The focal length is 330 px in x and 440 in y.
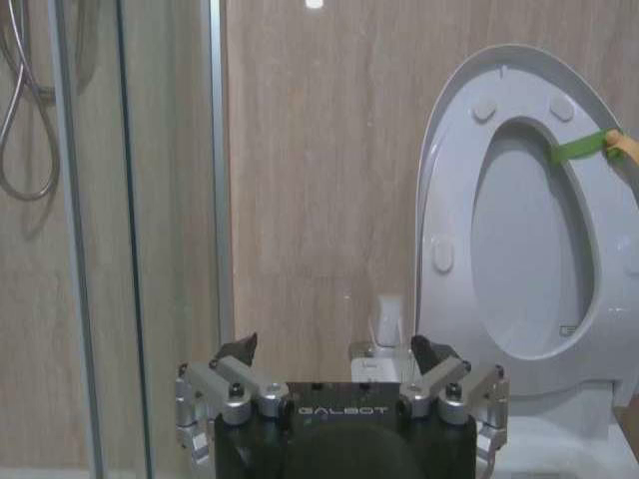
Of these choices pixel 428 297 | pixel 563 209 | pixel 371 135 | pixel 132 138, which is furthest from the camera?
pixel 371 135

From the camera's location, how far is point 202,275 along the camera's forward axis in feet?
2.333

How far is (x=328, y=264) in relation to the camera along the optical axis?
2.759 feet

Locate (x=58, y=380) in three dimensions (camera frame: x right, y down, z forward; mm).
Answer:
(-748, 301, 906)

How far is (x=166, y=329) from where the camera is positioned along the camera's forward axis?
21.97 inches

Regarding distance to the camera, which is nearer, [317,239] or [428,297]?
[428,297]

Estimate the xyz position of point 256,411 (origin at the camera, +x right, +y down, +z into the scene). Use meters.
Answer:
(-0.024, 0.047, 0.117)

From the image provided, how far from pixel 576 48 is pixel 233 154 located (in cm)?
88.4

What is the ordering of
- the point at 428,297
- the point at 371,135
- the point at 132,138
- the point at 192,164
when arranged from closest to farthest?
the point at 132,138 → the point at 428,297 → the point at 192,164 → the point at 371,135

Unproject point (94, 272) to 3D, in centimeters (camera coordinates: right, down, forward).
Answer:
(-26.3, 2.9, 37.0)

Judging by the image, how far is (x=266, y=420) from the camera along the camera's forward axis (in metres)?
0.115

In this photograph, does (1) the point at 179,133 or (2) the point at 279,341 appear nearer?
(1) the point at 179,133

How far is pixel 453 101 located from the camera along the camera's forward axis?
0.556 metres

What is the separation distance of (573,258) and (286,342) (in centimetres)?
64.3

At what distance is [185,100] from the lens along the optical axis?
655 millimetres

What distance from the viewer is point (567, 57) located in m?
0.799

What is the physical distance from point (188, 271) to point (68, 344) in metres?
0.502

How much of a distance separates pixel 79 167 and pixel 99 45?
0.118 meters

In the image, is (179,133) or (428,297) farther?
(179,133)

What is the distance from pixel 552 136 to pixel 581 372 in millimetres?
305

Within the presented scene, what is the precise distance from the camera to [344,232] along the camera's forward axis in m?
0.833

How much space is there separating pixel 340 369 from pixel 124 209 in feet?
2.089

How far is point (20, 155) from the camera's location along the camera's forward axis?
0.837 meters
